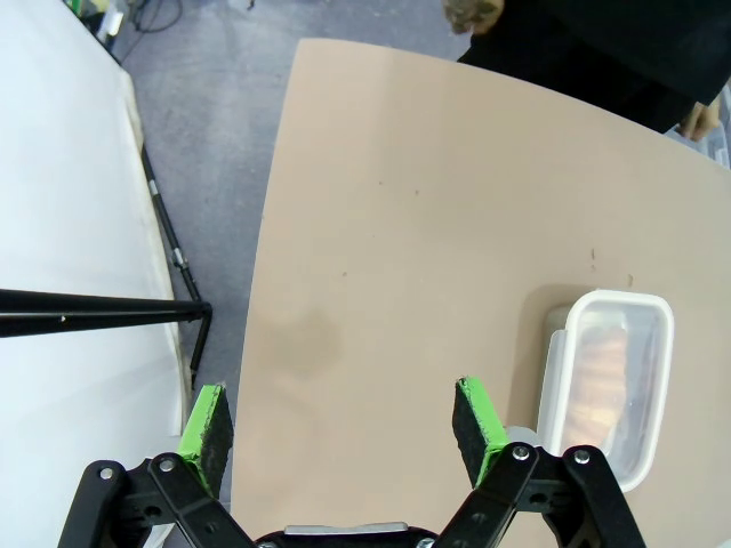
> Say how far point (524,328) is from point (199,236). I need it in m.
My estimate is 1.097 metres.
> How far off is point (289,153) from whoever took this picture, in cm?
35.1 centimetres from the camera.
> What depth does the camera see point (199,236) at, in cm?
Depth: 122.6 centimetres.
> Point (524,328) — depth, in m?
0.358 metres from the camera.
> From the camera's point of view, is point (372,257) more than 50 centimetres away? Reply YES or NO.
NO
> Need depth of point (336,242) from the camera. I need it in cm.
Looks like 35.0 centimetres.
